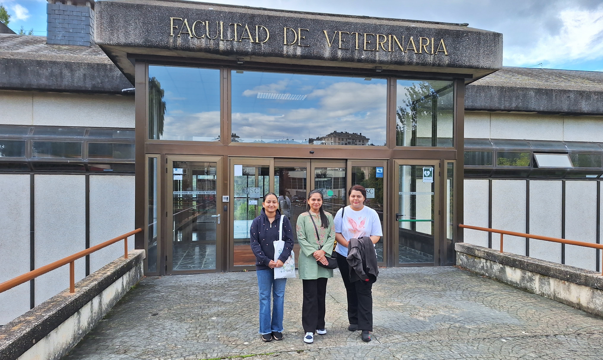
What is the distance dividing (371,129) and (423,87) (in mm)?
1475

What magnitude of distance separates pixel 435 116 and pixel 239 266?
16.8ft

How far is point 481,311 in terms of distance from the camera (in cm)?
447

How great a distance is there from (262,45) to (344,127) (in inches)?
88.9

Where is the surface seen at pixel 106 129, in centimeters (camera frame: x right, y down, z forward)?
(-419, -108, 718)

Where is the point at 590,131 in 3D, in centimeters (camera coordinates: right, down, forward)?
(781, -130, 902)

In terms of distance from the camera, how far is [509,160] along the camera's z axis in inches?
328

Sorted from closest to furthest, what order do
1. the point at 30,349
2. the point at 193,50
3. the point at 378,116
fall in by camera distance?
the point at 30,349 < the point at 193,50 < the point at 378,116

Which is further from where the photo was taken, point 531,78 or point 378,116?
point 531,78

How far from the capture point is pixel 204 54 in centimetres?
590

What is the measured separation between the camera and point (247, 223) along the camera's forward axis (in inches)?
250

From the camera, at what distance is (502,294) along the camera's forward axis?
5.18 m

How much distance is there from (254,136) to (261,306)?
12.1ft

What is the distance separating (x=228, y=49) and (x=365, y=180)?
11.7 ft

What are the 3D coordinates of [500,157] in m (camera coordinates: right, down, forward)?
(4.94, -0.56, 8.29)

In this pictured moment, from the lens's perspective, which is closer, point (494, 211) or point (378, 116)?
point (378, 116)

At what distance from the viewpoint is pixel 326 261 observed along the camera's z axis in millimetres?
3428

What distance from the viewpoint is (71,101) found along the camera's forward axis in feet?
23.6

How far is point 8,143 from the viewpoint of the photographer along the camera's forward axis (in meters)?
6.67

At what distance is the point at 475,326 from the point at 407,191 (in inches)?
129

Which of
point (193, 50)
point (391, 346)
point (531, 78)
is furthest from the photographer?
point (531, 78)

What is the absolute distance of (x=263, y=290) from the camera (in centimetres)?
348

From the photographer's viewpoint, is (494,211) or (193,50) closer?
(193,50)
